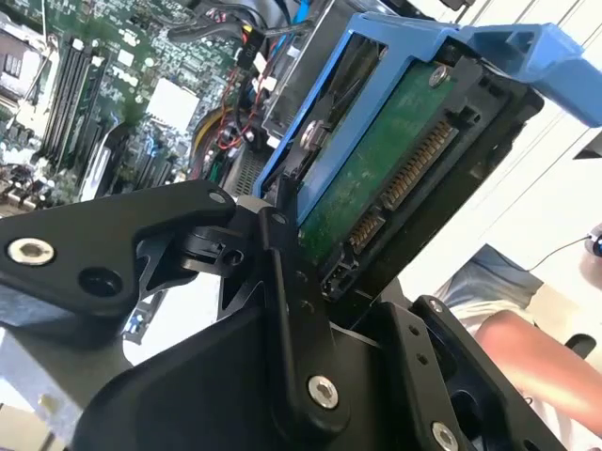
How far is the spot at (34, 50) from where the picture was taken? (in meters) approx. 0.371 m
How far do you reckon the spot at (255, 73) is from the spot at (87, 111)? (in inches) approx. 7.7 in
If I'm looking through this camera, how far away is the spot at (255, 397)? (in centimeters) approx. 6.6 cm
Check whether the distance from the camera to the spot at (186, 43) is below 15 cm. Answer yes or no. no
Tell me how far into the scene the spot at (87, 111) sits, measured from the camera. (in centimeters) approx. 39.9 cm
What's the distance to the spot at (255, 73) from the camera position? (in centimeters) approx. 34.6 cm
